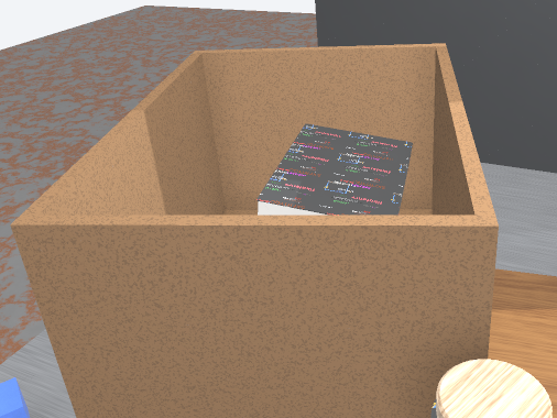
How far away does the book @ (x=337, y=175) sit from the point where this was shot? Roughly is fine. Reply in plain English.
Maybe 59 cm.
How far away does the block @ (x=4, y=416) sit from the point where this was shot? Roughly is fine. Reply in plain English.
Maybe 51 cm.
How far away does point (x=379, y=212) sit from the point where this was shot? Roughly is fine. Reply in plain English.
Maybe 54 cm.
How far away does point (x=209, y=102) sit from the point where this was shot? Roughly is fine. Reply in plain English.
Maybe 76 cm.
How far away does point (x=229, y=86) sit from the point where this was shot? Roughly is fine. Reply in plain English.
Maybe 74 cm.
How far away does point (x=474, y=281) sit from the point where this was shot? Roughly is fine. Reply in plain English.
Maybe 36 cm.
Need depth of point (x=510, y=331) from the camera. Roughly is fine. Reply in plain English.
58 cm, roughly.
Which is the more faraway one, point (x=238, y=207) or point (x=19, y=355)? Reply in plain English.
Point (x=238, y=207) is further away.
